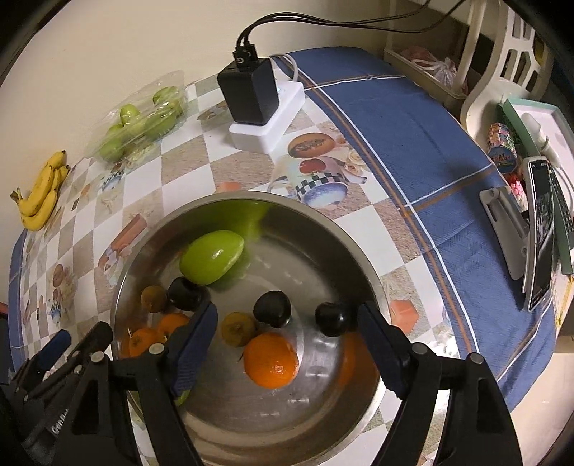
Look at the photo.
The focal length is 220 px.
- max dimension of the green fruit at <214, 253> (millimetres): 52
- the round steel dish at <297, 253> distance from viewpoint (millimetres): 176
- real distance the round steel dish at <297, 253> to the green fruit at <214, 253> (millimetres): 66
